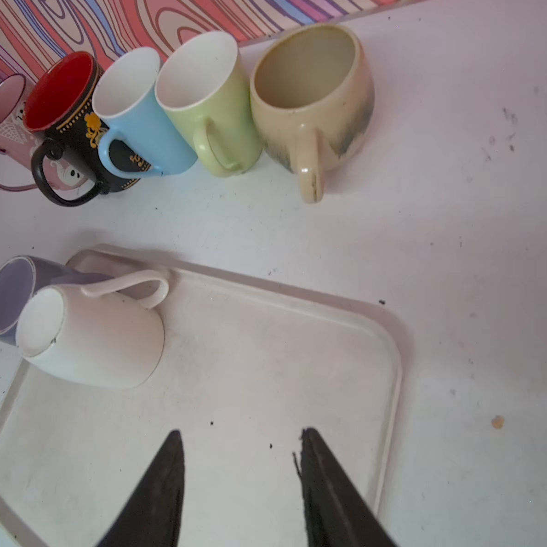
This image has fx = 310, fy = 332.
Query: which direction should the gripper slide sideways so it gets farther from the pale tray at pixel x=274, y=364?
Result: left
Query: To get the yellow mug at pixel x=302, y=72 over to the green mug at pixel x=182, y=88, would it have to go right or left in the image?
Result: left
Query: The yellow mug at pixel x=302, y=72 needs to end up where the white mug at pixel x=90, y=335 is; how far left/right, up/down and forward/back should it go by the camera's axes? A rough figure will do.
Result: left 171 millimetres, down 212 millimetres, back 37 millimetres
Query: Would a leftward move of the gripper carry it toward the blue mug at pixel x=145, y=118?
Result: yes
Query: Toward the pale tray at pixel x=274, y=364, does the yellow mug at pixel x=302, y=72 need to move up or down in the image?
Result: down
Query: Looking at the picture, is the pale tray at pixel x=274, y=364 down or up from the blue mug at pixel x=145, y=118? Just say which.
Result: down
